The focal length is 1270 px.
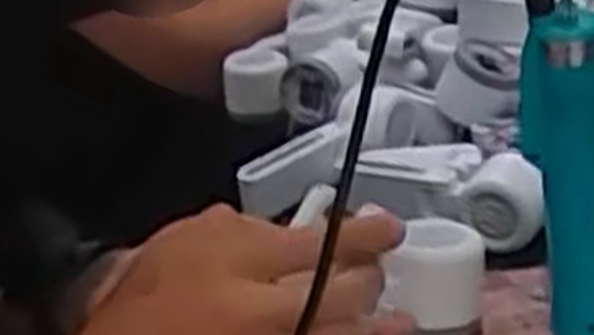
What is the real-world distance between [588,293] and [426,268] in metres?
0.122

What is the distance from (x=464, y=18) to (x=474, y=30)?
0.49 inches

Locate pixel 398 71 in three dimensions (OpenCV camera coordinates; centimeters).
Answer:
(8.2, -7.7, 101.3)

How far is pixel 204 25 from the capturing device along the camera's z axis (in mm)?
1177

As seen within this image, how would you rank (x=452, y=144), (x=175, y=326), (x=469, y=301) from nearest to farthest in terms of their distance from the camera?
(x=175, y=326) → (x=469, y=301) → (x=452, y=144)

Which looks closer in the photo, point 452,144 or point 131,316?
point 131,316

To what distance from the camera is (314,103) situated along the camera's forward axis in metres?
1.025

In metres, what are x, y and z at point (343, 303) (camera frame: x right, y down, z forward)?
(0.021, 0.060, 0.561)

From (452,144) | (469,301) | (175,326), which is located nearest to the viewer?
(175,326)

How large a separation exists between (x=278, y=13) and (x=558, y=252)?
25.96 inches

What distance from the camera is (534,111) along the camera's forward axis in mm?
533

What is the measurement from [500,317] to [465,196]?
0.482ft

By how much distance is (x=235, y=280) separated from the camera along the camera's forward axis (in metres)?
0.549

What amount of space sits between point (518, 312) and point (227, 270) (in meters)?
0.215

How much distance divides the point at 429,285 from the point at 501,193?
0.170 metres

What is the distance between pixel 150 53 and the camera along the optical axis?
1220mm

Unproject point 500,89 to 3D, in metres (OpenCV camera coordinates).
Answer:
(0.149, -0.058, 0.925)

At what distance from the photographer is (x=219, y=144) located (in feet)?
4.039

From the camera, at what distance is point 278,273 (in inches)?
21.51

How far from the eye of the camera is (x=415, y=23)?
106.0cm

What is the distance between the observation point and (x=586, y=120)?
518 mm
